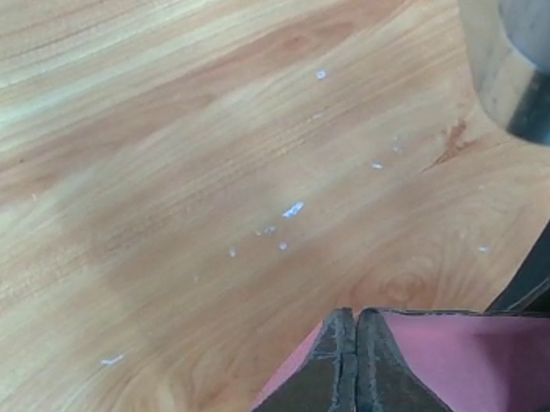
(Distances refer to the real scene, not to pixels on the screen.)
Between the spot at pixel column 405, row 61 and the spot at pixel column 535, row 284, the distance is 14 cm.
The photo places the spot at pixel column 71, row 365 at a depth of 22 cm.
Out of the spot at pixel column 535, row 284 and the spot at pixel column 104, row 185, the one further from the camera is the spot at pixel column 104, row 185.
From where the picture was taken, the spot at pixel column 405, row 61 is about 27 cm away.
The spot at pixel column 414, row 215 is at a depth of 26 cm.
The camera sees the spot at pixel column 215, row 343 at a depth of 23 cm.
